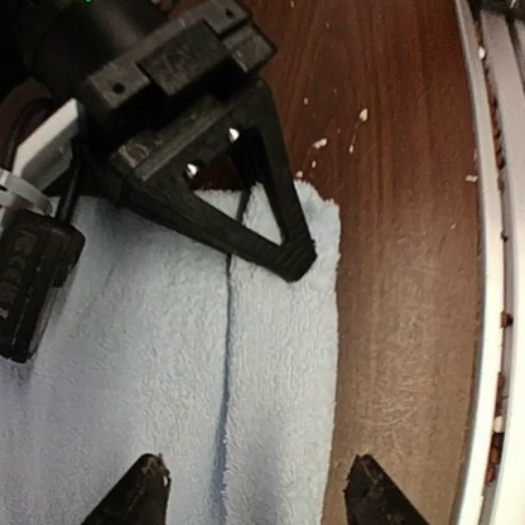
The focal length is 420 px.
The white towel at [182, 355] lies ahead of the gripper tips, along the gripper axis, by 7.1 cm.
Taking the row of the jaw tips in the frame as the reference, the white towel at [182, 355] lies above it.
